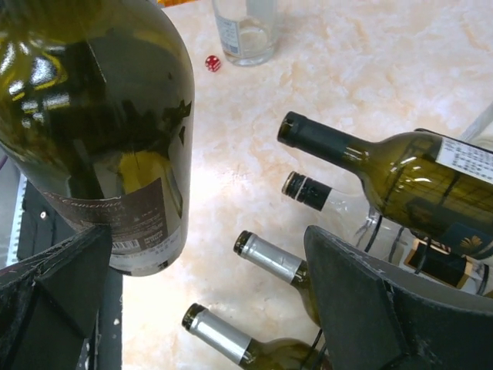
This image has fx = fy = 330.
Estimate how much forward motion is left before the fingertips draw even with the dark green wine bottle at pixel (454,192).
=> 6.2 cm.
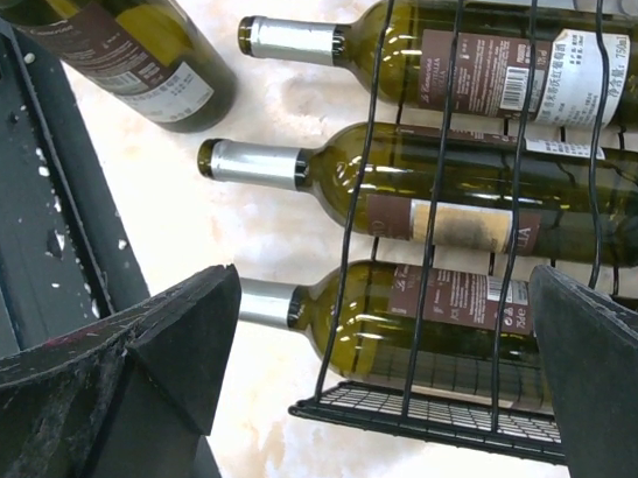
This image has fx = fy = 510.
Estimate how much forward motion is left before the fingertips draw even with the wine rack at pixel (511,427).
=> 0.5 cm.
